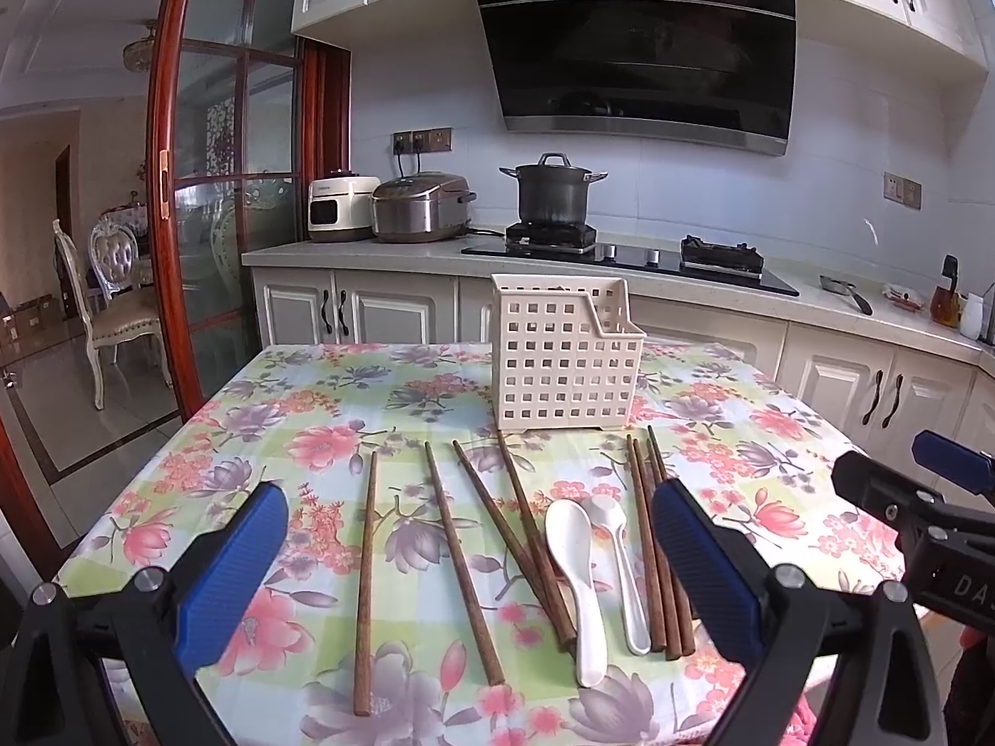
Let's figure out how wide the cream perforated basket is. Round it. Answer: approx. 6 inches
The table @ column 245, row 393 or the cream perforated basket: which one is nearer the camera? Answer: the cream perforated basket
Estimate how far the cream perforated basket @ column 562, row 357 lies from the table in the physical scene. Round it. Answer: approx. 16 inches
